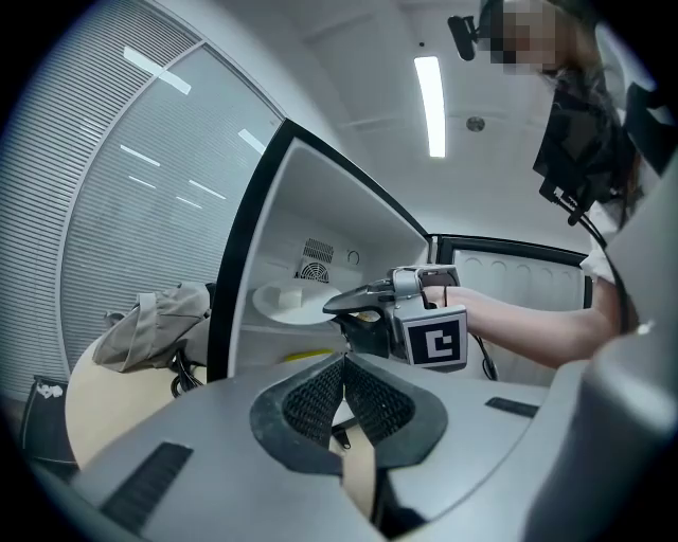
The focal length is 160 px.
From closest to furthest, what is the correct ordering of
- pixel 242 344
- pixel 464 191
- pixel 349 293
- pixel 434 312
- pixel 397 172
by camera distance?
pixel 434 312 < pixel 349 293 < pixel 242 344 < pixel 464 191 < pixel 397 172

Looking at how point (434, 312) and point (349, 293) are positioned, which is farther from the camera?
point (349, 293)

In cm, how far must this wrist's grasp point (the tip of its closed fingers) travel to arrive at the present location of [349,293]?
11.4

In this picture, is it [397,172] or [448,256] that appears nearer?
[448,256]

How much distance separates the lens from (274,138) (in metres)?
0.142

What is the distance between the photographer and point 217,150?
2.480ft

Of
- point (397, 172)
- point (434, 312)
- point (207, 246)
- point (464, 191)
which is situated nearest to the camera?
point (434, 312)

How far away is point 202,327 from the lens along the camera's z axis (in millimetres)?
347

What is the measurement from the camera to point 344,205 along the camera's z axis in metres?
0.284

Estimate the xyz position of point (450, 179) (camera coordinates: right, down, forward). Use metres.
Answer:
(1.959, -1.643, 2.269)

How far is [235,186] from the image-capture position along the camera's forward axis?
0.943 metres

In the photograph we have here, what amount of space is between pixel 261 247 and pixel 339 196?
199 millimetres

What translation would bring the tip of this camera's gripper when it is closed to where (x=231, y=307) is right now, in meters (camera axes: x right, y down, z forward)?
(-0.111, -0.019, 0.024)

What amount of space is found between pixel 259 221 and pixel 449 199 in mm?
3105

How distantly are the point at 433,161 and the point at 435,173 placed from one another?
0.223 metres

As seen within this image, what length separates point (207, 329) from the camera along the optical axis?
1.157 ft

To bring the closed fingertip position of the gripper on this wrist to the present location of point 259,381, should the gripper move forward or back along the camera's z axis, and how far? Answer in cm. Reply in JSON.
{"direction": "back", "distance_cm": 4.4}

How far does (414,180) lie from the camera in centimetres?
263.6

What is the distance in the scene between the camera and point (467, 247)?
310 mm

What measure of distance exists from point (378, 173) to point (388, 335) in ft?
11.750

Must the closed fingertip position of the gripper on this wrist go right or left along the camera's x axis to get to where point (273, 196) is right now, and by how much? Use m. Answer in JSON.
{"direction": "left", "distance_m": 0.077}

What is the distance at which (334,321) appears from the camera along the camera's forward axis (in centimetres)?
22.7

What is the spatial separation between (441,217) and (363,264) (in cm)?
257.1

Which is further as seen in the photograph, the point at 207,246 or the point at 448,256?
the point at 207,246

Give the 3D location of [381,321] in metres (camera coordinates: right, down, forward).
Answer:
(0.055, 0.065, 0.201)

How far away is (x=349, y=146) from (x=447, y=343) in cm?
271.6

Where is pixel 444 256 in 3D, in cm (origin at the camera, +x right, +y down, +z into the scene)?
(24.3, -3.6, 33.4)
